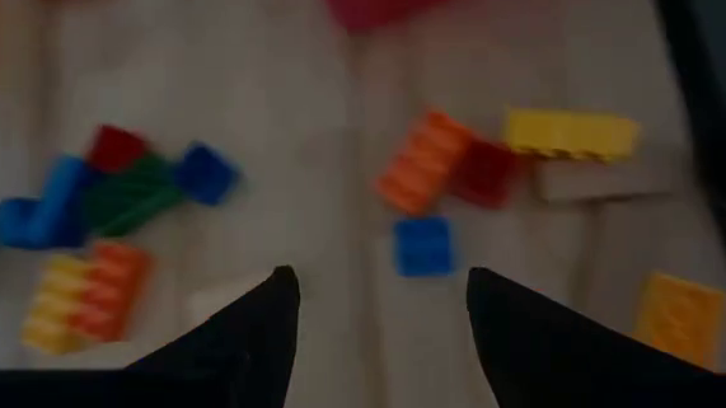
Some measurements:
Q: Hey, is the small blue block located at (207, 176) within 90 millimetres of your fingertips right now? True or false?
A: false
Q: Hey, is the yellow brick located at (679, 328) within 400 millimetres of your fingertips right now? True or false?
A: true
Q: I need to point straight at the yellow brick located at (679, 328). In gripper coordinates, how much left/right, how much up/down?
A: 157 millimetres right, 68 millimetres down
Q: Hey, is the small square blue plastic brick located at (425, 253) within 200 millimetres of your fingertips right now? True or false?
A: true
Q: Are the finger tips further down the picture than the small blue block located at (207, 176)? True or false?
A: true
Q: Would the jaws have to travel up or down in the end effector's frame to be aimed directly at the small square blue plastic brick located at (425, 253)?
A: down
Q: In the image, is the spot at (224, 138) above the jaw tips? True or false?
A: true
